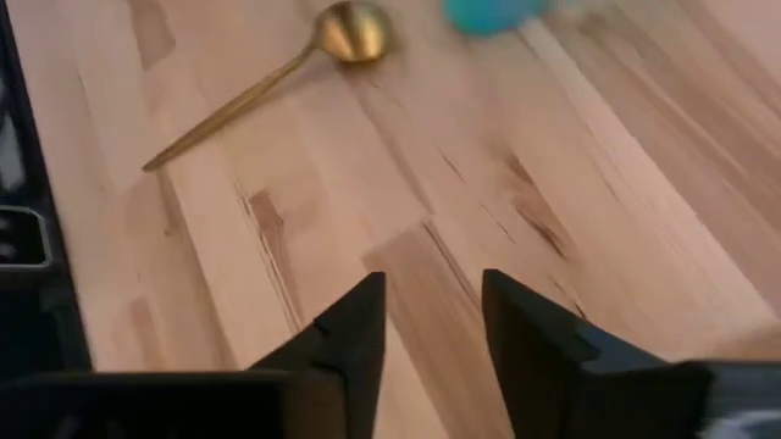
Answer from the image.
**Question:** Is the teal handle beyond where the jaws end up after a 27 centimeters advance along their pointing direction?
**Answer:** no

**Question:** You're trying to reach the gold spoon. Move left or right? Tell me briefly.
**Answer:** My answer: left.

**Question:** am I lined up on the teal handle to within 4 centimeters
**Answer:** no

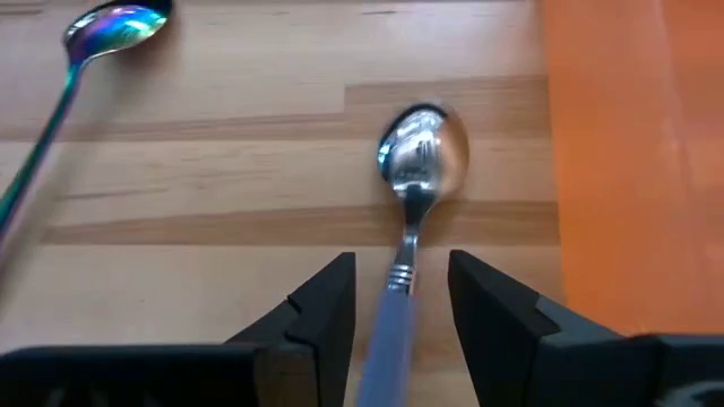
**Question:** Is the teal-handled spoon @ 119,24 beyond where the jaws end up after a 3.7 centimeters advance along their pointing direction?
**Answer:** yes

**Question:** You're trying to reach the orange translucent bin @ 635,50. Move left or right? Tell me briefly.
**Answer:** My answer: right.

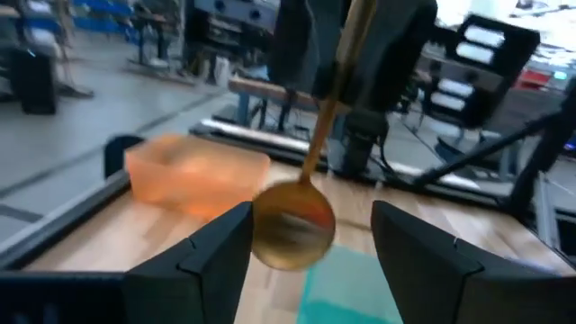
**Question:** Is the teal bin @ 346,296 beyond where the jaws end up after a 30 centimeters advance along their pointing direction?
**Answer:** no

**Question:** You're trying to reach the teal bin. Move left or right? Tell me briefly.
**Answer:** My answer: right.

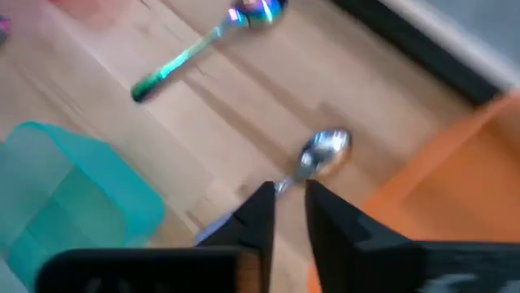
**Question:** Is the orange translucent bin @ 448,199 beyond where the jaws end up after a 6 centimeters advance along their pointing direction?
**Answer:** yes

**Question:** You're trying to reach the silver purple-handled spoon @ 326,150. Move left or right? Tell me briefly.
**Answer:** My answer: right.

